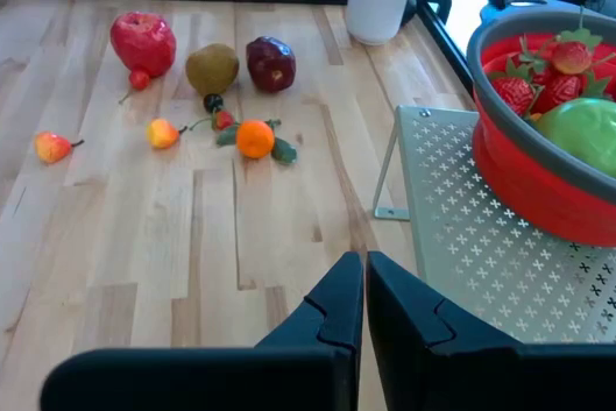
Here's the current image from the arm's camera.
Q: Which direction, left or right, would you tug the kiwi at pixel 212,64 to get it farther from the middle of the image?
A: left
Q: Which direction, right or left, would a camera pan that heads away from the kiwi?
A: right
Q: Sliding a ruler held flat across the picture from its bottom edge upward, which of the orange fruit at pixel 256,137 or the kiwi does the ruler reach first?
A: the orange fruit
